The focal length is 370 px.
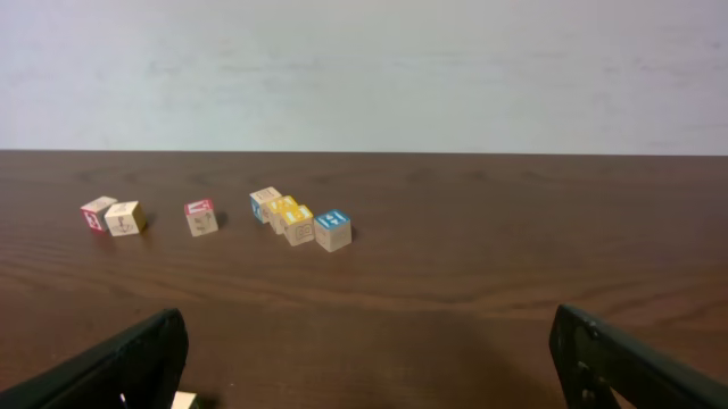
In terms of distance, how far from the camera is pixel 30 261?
15.73 inches

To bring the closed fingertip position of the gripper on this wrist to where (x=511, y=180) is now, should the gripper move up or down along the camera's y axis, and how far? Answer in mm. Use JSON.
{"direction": "up", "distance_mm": 67}

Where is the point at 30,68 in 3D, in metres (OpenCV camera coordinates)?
(-0.565, -0.230, 0.626)

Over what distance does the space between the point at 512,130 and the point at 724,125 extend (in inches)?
11.65

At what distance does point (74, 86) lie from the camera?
0.630 m

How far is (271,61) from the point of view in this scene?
22.33 inches

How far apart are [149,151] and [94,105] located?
11.6cm

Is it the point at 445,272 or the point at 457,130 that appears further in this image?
the point at 457,130

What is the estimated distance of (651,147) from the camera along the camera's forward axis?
559 mm

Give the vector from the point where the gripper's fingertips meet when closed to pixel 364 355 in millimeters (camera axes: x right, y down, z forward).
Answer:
(3, 82, 187)

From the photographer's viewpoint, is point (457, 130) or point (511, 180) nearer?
point (511, 180)

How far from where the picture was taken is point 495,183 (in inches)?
19.92

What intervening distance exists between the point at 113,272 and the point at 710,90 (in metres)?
0.794

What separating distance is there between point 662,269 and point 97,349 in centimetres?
43.6

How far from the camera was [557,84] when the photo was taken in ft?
1.749

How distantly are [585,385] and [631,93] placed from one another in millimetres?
596

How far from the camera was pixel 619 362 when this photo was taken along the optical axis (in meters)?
0.070

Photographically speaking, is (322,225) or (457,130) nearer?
(322,225)

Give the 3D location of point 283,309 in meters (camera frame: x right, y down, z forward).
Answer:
(-0.068, 0.094, 0.326)

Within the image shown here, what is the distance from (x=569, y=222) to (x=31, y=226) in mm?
657

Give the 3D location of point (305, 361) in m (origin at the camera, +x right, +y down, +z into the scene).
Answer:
(-0.042, 0.121, 0.280)

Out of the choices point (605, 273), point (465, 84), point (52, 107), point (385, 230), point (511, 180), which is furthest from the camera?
point (52, 107)

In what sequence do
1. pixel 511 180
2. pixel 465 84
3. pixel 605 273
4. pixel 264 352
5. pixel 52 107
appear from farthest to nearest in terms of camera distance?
1. pixel 52 107
2. pixel 465 84
3. pixel 511 180
4. pixel 605 273
5. pixel 264 352

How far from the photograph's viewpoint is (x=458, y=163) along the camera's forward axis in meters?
0.569

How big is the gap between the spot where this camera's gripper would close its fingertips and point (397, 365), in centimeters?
20.0

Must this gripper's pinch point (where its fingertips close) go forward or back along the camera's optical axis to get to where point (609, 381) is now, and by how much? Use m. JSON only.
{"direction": "back", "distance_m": 0.021}

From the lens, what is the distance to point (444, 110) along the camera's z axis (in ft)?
1.868
